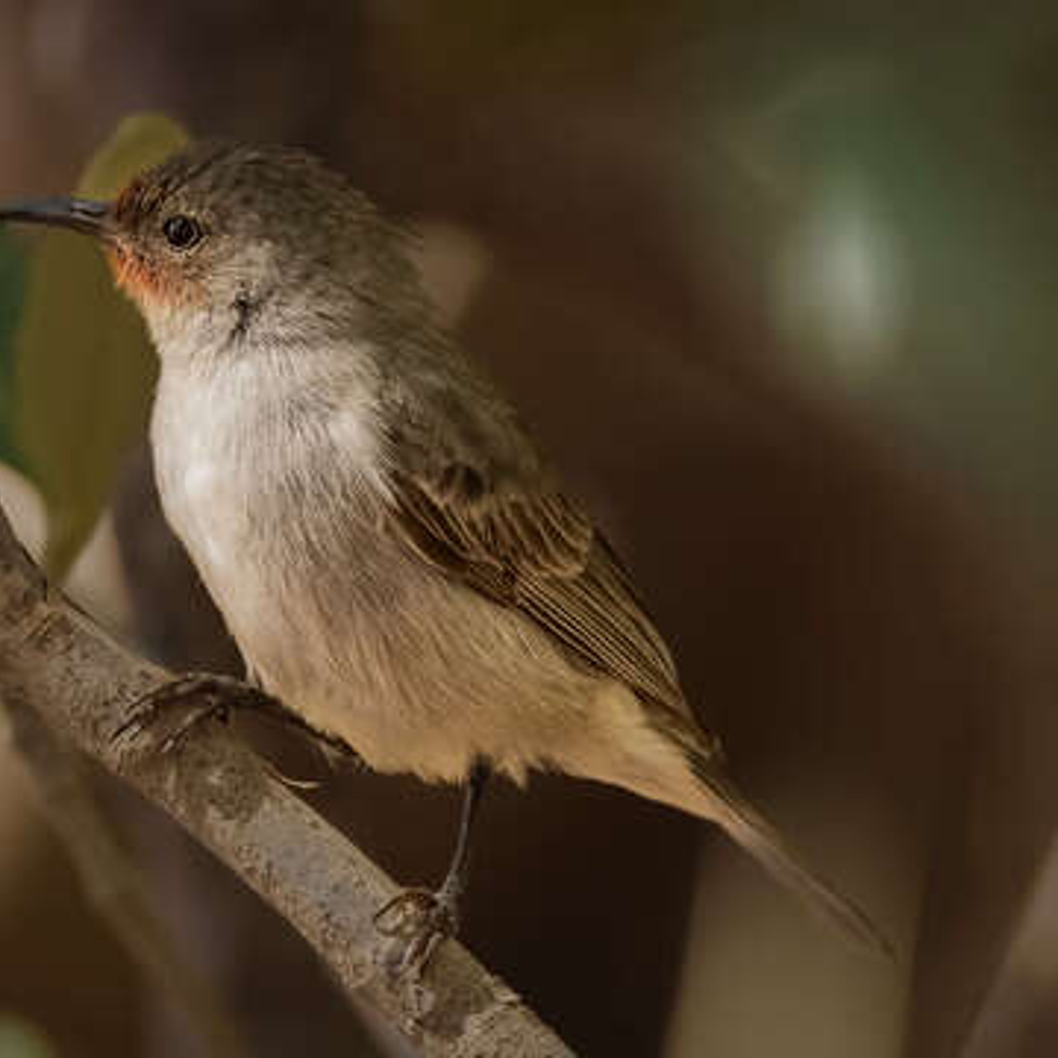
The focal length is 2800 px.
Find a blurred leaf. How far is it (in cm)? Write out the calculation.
Pixel: (86, 357)
Edge pixels: (51, 574), (133, 116)
Span in the image = √((133 − 51)² + (574 − 116)²) = 465 px
Real span ≈ 4.1 cm
Distance = focal length × real span ÷ span in the image = 2800 × 4.1 ÷ 465 = 24.7 cm
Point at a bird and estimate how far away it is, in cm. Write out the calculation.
Pixel: (386, 512)
Edge pixels: (139, 177), (871, 944)
Span in the image = √((871 − 139)² + (944 − 177)²) = 1060 px
Real span ≈ 9.0 cm
Distance = focal length × real span ÷ span in the image = 2800 × 9.0 ÷ 1060 = 23.8 cm
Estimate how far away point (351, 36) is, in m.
0.305
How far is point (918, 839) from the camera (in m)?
0.301
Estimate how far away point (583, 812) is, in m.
0.329
